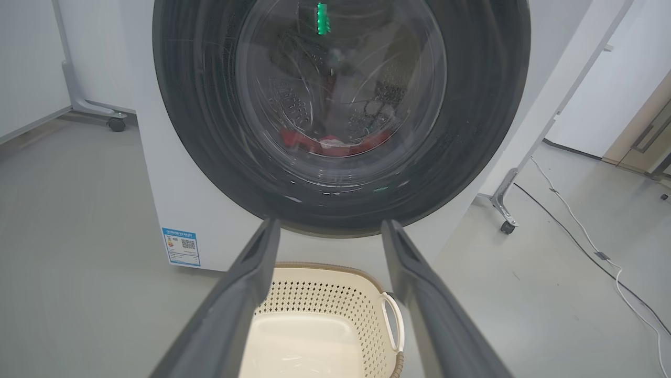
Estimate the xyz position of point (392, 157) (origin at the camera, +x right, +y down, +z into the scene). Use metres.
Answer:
(0.098, -0.046, 0.419)

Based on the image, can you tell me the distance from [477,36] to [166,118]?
42.4 cm

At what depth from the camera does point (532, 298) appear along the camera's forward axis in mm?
754

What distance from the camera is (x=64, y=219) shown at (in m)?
0.60

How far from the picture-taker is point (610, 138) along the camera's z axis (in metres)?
2.38

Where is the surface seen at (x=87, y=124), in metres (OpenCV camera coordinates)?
(-0.918, -0.235, 0.929)

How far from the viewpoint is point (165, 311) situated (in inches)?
19.15

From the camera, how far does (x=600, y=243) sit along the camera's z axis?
45.34 inches

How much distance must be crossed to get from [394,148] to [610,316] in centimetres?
98.4

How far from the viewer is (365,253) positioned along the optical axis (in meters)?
0.53

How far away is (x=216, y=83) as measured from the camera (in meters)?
0.34

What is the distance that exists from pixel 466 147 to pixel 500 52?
0.12 m

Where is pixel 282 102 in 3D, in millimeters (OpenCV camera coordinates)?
(-79, -133, 407)

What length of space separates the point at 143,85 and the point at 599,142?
3.60 m

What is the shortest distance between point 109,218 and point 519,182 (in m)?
1.92

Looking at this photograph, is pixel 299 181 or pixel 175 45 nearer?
pixel 175 45

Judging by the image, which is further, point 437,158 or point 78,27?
point 78,27

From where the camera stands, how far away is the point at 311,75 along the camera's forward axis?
383 mm

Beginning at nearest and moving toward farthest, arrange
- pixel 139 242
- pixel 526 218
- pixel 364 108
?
pixel 364 108 → pixel 139 242 → pixel 526 218

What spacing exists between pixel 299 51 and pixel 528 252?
3.533 ft

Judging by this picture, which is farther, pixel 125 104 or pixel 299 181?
pixel 125 104

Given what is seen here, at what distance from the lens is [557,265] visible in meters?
0.92

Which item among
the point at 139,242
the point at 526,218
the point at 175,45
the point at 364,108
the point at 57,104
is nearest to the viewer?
the point at 175,45
